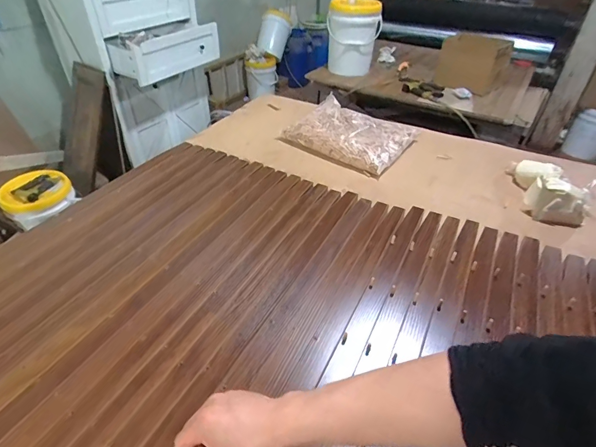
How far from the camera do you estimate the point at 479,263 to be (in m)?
0.693

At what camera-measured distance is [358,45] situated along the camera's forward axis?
2226mm

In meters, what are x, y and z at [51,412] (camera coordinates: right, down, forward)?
(-0.332, 0.255, 0.488)

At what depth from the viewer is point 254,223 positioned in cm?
78.7

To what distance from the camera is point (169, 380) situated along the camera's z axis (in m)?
0.521

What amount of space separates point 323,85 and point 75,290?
2003 millimetres

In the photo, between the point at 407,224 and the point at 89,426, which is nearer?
the point at 89,426

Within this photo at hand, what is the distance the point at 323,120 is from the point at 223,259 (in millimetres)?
592

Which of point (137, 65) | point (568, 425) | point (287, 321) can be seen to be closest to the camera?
point (568, 425)

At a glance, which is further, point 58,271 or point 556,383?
point 58,271

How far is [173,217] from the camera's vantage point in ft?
2.597

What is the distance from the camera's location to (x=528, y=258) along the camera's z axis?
2.291 ft

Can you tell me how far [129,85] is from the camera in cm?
203.6

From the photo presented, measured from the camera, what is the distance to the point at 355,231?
30.06 inches

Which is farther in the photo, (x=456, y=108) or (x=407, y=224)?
(x=456, y=108)

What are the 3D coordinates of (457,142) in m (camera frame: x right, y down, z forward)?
(0.482, -0.244, 1.090)

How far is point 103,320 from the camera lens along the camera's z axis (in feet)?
1.943

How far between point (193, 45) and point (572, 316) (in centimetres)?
222.7

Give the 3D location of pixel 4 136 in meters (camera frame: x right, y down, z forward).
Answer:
(-1.438, -0.426, 1.775)

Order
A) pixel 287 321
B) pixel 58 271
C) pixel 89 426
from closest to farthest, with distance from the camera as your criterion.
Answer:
pixel 89 426 < pixel 287 321 < pixel 58 271

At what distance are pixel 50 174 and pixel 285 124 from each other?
1.311 meters

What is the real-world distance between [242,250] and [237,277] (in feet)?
0.246

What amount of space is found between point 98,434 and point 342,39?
2379 millimetres
